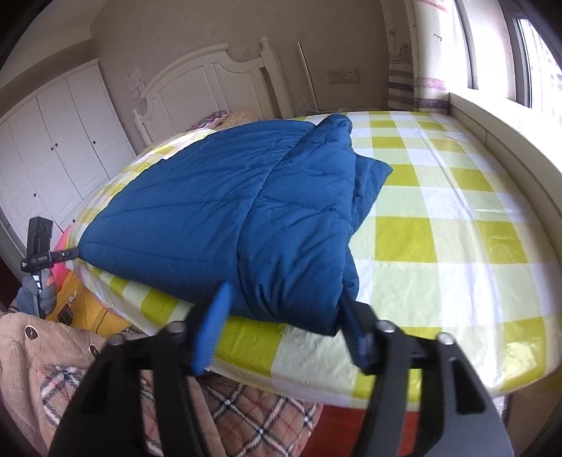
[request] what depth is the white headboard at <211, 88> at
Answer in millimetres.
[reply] That's 1224 millimetres.
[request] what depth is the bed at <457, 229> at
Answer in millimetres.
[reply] That's 160 millimetres.
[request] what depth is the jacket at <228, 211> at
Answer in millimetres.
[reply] That's 157 millimetres.
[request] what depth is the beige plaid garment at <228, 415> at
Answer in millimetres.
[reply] That's 216 millimetres.
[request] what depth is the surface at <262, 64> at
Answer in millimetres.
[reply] That's 1019 millimetres.
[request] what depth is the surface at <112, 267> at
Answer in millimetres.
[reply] That's 203 millimetres.
